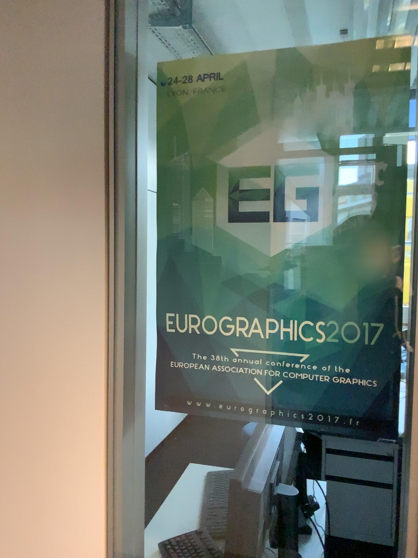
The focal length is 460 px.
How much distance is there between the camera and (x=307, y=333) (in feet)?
2.46

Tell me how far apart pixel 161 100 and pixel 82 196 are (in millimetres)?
222

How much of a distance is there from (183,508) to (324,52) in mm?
1584

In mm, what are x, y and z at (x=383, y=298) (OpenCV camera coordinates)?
(269, 40, 713)

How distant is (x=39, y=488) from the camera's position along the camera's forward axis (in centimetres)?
79

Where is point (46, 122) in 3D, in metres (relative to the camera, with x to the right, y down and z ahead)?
(-0.26, -0.25, 0.75)

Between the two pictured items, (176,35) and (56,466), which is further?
(176,35)

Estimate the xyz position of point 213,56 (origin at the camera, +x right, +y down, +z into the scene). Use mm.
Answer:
(10, -418, 896)

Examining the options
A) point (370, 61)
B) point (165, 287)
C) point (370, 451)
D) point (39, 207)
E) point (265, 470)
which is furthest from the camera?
point (370, 451)

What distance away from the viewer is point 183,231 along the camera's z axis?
2.67 ft

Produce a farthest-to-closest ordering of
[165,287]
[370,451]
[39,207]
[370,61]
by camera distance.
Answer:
1. [370,451]
2. [165,287]
3. [39,207]
4. [370,61]

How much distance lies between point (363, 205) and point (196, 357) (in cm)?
38

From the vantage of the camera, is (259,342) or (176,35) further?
(176,35)

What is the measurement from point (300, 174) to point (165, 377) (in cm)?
43

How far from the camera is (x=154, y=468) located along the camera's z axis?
2102 mm

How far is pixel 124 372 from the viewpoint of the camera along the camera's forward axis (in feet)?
2.46

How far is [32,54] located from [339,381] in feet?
2.38

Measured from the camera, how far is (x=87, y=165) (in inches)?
29.1

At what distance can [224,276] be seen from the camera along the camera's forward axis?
0.79m

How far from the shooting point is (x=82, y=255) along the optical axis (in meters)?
0.75

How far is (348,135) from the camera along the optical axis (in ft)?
2.36

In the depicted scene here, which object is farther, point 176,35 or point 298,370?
point 176,35

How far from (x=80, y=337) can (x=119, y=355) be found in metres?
0.07
